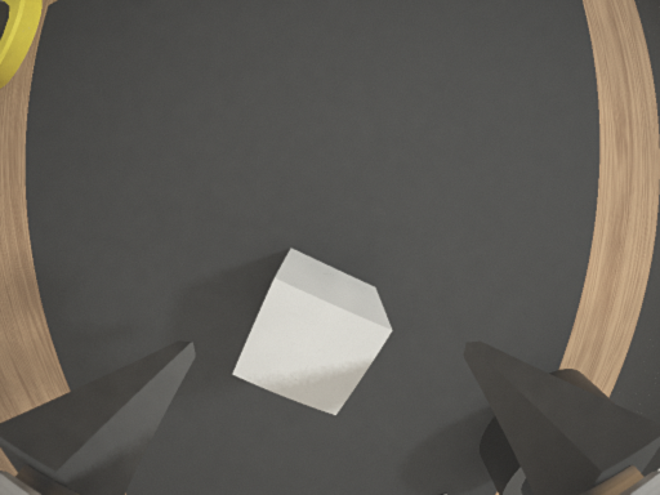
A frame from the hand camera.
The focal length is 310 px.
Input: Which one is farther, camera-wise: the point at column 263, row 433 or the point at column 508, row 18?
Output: point at column 263, row 433
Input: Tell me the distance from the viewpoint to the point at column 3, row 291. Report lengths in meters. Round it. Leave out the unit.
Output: 0.16
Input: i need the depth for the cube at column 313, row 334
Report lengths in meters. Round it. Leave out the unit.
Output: 0.11
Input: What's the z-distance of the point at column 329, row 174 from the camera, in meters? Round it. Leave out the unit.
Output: 0.14
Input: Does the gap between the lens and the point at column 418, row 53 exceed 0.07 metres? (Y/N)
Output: Y.
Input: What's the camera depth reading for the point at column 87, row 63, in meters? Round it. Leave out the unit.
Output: 0.12
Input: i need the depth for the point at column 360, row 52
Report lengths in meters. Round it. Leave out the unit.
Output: 0.13
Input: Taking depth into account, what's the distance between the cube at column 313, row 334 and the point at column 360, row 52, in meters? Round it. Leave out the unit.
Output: 0.13
